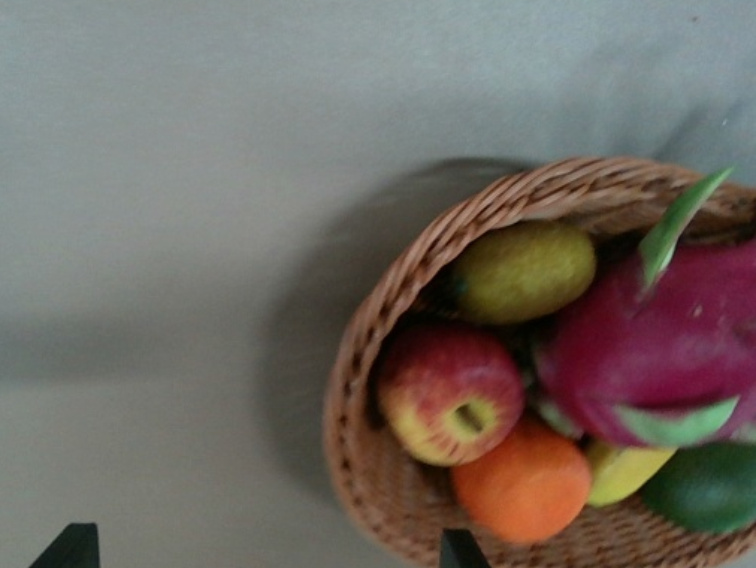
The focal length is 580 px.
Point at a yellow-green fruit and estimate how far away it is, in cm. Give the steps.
Pixel: (526, 269)
Endpoints: (455, 291), (593, 251)
Size in pixels = sqrt((593 - 455)^2 + (291 - 251)^2) = 144 px
Physical size ≈ 6.5 cm
Depth = focal length * physical size / size in pixels = 580 * 6.5 / 144 = 26.2 cm
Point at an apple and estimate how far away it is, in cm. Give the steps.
Pixel: (448, 389)
Endpoints: (377, 394), (523, 394)
Size in pixels = 523 - 377 = 146 px
Physical size ≈ 7.0 cm
Depth = focal length * physical size / size in pixels = 580 * 7.0 / 146 = 27.8 cm
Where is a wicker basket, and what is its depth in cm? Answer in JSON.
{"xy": [399, 499], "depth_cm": 32.9}
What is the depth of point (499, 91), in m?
0.291
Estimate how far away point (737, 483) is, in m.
0.338
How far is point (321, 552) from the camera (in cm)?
39.2
